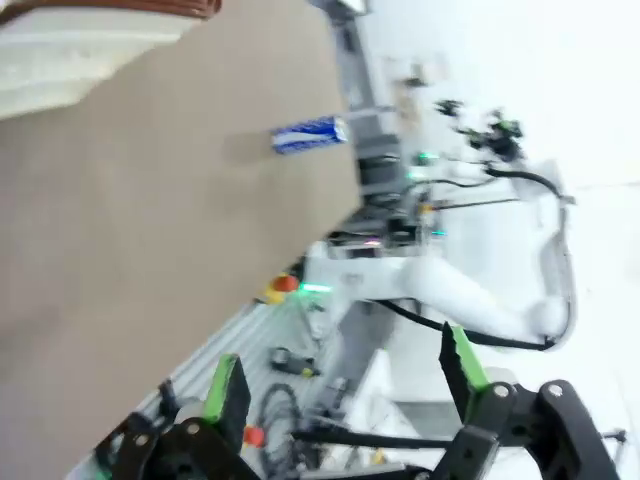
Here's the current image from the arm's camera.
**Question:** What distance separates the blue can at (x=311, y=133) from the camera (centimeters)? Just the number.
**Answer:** 62.3

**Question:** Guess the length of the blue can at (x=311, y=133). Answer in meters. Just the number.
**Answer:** 0.141

